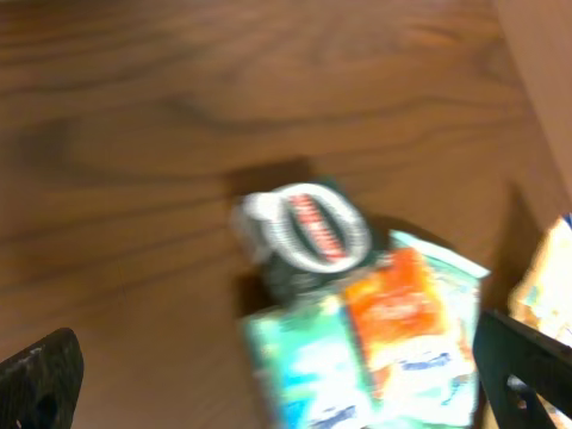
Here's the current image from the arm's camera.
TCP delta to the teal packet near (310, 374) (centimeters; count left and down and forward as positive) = -2.3, 8.8, 7.5
